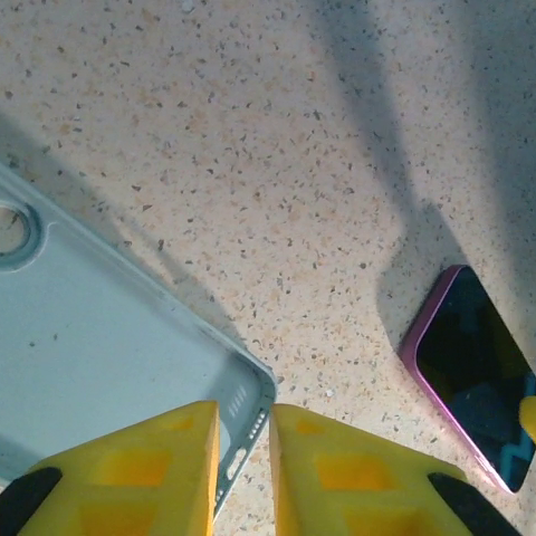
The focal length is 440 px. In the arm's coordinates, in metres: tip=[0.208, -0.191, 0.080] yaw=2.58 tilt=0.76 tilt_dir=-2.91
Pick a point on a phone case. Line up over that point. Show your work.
Phone case: pixel (28, 352)
Where the gripper would land: (134, 371)
Error right in the picture ≈ -0.034 m
Error up in the picture ≈ 0.009 m
Picture right, in the arm's axes = (cos(yaw), sin(yaw)) = (cos(2.58), sin(2.58)) = (-0.846, 0.533)
Picture up, in the arm's axes = (-sin(yaw), cos(yaw)) = (-0.533, -0.846)
Move = error right × picture right + error up × picture up = -0.034 × (-0.846, 0.533) + 0.009 × (-0.533, -0.846) = (0.024, -0.026) m
Target = tip + move = (0.208, -0.191) + (0.024, -0.026) = (0.232, -0.217) m
Length of the move = √(0.024² + (-0.026)²) = 0.035 m
Lined up already (within 0.02 m)? 0.035 ≥ 0.02, so no
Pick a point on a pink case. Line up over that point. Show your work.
Pink case: pixel (408, 352)
Where the gripper would land: (134, 371)
Error right in the picture ≈ 0.142 m
Error up in the picture ≈ -0.005 m (as if seen from straight overhead; perspective puts the point's pixel above the landing spot)
Picture right, in the arm's axes = (cos(yaw), sin(yaw)) = (cos(2.58), sin(2.58)) = (-0.846, 0.533)
Picture up, in the arm's axes = (-sin(yaw), cos(yaw)) = (-0.533, -0.846)
Move = error right × picture right + error up × picture up = 0.142 × (-0.846, 0.533) + (-0.005) × (-0.533, -0.846) = (-0.117, 0.080) m
Target = tip + move = (0.208, -0.191) + (-0.117, 0.080) = (0.091, -0.111) m
Length of the move = √((-0.117)² + 0.080²) = 0.142 m
Lined up already (within 0.02 m)? 0.142 ≥ 0.02, so no
